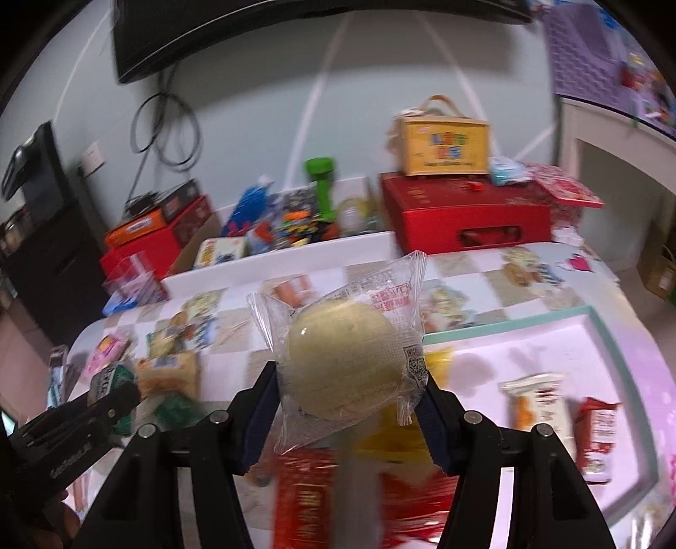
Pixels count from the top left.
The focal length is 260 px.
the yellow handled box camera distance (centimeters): 45.2
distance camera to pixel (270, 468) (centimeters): 18.5
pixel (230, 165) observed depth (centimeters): 55.1
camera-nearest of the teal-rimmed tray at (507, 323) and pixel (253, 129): teal-rimmed tray at (507, 323)
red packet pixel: (317, 498)
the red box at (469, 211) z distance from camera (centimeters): 39.5
